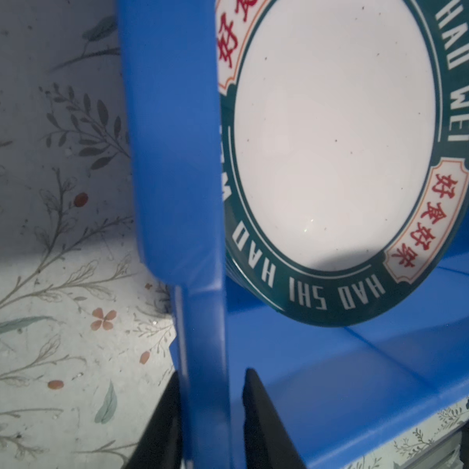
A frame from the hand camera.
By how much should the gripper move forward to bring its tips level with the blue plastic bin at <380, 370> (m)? Approximately 0.030 m.
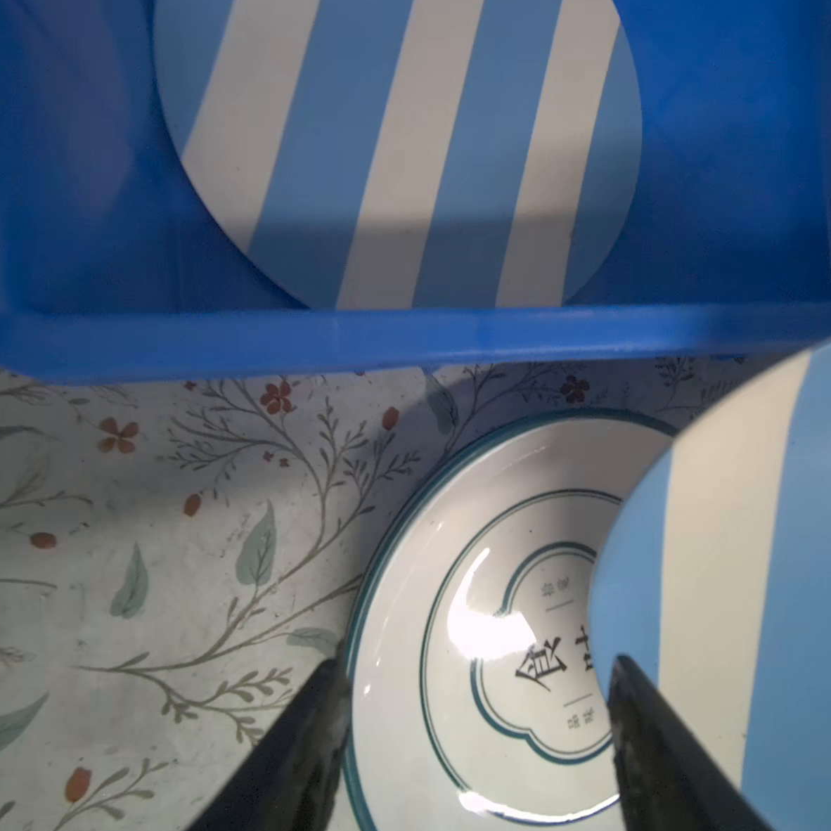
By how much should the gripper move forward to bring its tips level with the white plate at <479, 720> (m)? Approximately 0.063 m.
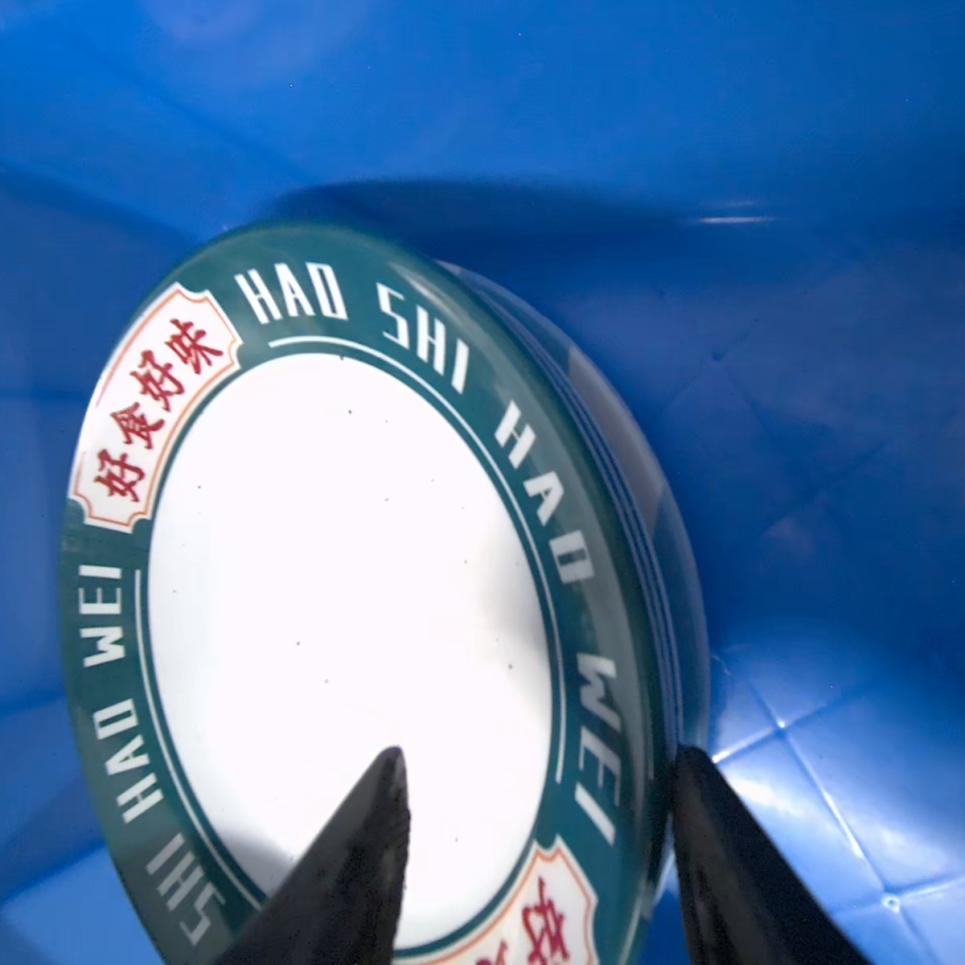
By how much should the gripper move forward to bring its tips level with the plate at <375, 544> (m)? Approximately 0.052 m.
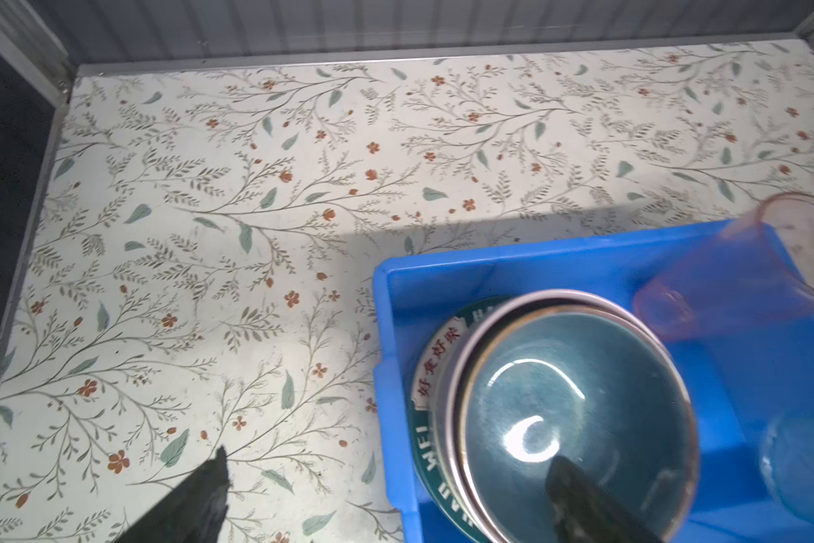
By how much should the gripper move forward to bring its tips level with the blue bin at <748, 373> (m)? Approximately 0.179 m.
